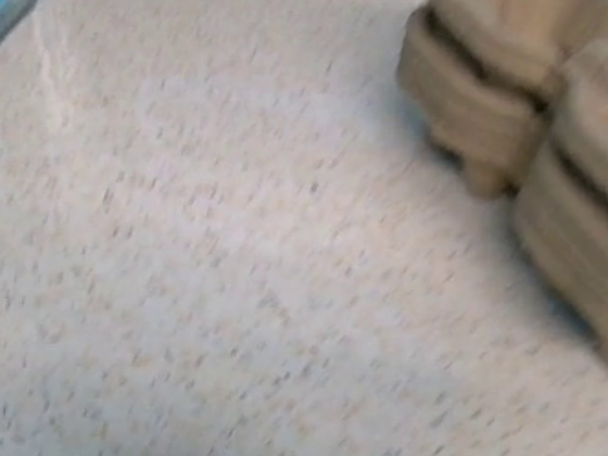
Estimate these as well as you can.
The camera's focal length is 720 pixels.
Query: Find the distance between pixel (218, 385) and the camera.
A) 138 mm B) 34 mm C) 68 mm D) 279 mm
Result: D
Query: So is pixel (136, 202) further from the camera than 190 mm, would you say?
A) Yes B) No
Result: A
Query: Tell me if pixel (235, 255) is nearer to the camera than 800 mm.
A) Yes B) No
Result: A
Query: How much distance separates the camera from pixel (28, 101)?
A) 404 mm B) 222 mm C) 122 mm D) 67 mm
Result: A
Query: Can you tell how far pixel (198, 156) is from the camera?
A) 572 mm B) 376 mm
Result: B
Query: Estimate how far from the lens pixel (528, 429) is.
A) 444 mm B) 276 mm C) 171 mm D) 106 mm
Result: B
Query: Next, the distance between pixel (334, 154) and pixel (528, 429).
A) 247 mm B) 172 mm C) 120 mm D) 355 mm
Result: B
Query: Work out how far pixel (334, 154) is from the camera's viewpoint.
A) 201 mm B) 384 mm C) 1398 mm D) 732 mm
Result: B
